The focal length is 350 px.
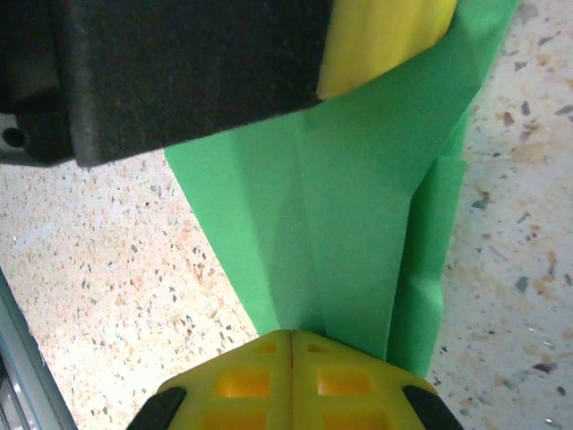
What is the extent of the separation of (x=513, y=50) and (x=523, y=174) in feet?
0.08

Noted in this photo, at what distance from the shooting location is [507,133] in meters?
0.07

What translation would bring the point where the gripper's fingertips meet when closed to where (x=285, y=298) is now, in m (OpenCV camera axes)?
(-0.002, -0.013, 0.002)

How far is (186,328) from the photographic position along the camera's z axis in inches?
4.82

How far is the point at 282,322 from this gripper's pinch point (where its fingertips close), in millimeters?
8

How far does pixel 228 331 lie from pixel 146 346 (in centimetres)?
4.8

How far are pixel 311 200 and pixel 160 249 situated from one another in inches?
2.71

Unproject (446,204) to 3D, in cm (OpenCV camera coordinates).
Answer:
(3.2, -0.3, 7.1)

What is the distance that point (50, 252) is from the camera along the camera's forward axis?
0.604 ft

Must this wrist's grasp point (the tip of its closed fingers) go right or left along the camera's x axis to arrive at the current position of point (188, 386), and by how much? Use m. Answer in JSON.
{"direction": "left", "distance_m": 0.020}

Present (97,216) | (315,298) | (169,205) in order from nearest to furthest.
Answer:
(315,298) → (169,205) → (97,216)

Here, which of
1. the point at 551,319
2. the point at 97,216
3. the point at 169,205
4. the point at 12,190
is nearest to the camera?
the point at 551,319

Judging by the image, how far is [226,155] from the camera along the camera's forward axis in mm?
105

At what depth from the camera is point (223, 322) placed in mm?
112

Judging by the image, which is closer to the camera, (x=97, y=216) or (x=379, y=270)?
(x=379, y=270)

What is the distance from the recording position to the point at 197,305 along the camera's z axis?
11.9 centimetres

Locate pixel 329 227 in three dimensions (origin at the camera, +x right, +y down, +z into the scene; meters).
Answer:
(0.010, 0.002, 0.085)

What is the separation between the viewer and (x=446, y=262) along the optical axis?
0.07 m

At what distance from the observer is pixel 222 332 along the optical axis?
0.369ft

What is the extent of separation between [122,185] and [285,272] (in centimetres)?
8.6

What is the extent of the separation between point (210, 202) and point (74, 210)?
0.10m

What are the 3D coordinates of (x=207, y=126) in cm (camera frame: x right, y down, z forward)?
(-1.1, -1.3, 4.8)

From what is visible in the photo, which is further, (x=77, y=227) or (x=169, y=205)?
(x=77, y=227)

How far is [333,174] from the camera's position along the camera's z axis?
0.272ft

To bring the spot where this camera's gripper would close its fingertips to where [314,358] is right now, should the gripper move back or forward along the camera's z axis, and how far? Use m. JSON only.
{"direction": "back", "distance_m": 0.019}

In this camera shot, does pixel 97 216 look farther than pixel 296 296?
Yes

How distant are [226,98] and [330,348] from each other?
5.8cm
